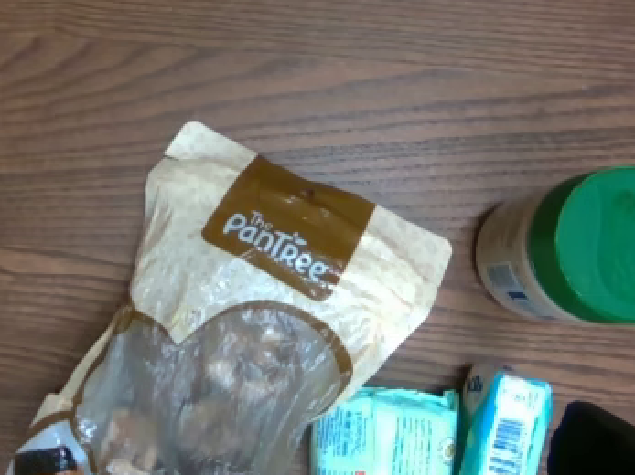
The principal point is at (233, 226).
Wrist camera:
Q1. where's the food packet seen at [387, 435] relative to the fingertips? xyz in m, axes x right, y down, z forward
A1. [0.076, 0.068, 0.193]

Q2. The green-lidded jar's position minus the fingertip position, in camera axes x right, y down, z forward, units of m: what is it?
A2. [0.148, -0.024, 0.145]

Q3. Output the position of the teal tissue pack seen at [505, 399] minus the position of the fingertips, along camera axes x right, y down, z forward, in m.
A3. [0.125, 0.045, 0.173]

